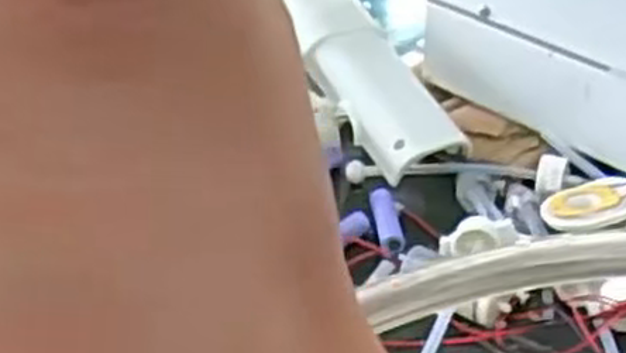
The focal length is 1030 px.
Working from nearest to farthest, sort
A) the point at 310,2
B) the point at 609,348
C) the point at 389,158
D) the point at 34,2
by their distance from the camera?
the point at 34,2
the point at 609,348
the point at 389,158
the point at 310,2

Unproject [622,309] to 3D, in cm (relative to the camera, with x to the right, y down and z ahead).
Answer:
(16.0, 6.9, 53.1)

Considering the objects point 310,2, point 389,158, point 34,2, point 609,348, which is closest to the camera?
point 34,2

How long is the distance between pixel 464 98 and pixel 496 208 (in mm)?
130

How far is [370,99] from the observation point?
661mm

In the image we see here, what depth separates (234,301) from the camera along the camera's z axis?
0.247 ft

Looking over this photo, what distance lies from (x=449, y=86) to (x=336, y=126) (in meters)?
0.090

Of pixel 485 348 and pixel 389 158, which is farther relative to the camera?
pixel 389 158

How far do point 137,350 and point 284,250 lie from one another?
18 millimetres

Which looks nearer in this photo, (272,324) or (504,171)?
(272,324)

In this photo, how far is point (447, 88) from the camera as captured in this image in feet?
2.403

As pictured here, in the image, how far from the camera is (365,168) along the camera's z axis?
671mm

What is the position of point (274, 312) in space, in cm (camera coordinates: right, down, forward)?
(-0.3, 1.1, 8.0)

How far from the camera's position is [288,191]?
82mm

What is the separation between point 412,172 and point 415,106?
4.4cm

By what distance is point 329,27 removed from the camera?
699 mm

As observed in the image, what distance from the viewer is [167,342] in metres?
0.069

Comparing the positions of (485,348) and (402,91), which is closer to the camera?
(485,348)

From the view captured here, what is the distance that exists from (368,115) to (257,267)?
0.586m

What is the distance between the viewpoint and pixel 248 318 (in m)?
0.077

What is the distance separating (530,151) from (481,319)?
157 mm

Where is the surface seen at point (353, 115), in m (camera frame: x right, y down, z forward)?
(0.026, -0.040, 0.669)

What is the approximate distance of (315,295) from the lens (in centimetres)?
8.8
